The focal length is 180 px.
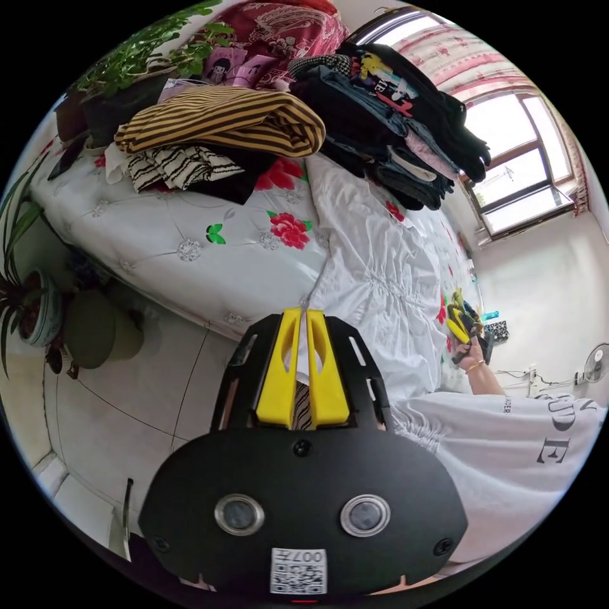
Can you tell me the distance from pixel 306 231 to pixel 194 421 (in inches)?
49.79

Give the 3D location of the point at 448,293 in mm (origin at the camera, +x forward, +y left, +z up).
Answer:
(824, -811, 95)

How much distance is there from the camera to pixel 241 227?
28.1cm

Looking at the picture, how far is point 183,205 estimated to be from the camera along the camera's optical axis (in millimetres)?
232

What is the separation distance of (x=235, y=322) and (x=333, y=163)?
616 mm

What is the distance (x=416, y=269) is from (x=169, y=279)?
29.21 inches

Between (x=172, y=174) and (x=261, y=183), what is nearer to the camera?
(x=172, y=174)

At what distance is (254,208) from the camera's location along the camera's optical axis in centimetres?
30.6

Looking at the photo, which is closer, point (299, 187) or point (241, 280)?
point (241, 280)

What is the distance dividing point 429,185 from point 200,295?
99.3cm

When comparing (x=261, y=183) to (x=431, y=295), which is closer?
(x=261, y=183)

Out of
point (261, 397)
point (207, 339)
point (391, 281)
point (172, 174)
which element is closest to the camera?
point (261, 397)

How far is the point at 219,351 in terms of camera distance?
109.4cm

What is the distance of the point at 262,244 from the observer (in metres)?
0.29

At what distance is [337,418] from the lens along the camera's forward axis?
0.06 meters

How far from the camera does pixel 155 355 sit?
0.87m

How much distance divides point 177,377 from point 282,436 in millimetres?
1252

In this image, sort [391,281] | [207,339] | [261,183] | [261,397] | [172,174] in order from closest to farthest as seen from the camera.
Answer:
[261,397]
[172,174]
[261,183]
[391,281]
[207,339]

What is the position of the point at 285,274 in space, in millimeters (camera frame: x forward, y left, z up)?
(305, 36, 62)

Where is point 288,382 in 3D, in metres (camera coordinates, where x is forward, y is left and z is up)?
(0.074, 0.008, -0.032)

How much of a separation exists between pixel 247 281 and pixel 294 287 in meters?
0.08

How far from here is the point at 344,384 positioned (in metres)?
0.07

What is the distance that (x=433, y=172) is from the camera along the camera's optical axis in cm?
50.3
